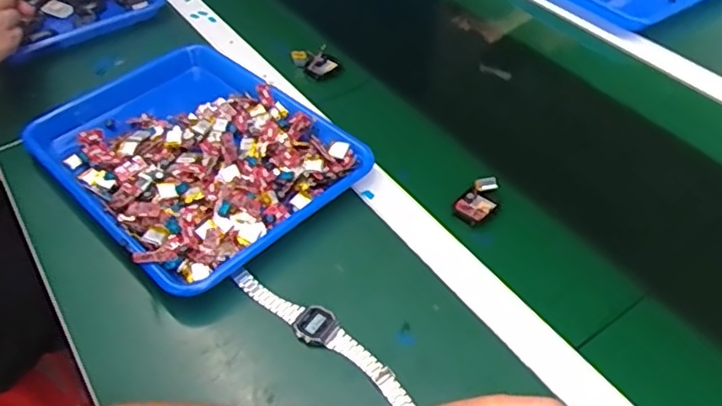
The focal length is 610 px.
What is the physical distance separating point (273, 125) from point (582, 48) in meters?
0.813

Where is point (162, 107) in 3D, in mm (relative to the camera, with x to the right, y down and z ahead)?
(-243, -117, 743)

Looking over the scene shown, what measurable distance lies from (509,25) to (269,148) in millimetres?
791

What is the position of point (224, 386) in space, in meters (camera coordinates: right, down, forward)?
(-0.109, 0.147, 0.486)

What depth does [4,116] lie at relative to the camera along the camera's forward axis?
2.472ft

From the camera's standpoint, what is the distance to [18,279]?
850 millimetres

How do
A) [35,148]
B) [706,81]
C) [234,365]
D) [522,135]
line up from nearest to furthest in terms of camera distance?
[234,365] < [35,148] < [706,81] < [522,135]

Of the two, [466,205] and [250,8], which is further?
[250,8]

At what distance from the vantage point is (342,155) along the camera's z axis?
620 mm

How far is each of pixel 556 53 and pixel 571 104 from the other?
12.1 cm

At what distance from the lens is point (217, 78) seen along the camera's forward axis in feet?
2.552

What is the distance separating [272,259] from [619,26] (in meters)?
0.580

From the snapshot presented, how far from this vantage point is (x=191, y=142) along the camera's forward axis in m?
0.652

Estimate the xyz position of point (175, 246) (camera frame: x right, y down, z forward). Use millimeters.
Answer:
(-167, 39, 546)

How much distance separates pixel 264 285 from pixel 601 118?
1018mm

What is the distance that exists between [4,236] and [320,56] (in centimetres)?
48.6

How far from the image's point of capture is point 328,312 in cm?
51.5

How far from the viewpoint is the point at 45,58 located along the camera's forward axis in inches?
30.95

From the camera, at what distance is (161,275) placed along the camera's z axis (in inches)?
20.70

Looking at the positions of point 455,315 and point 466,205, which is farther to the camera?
point 466,205

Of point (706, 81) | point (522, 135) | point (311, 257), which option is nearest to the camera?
point (311, 257)

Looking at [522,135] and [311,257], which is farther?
[522,135]

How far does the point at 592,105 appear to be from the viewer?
131.9 centimetres
